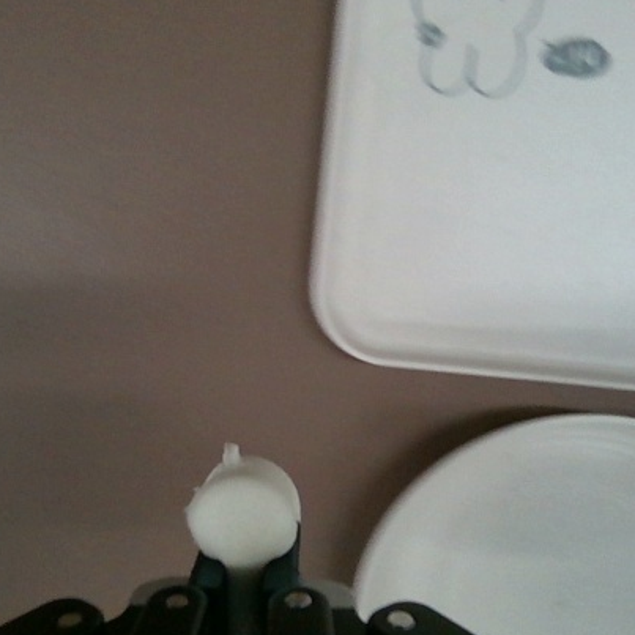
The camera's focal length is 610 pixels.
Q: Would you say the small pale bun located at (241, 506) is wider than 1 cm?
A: yes
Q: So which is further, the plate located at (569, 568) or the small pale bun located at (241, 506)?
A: Of the pair the plate located at (569, 568) and the small pale bun located at (241, 506), the one farther out is the plate.
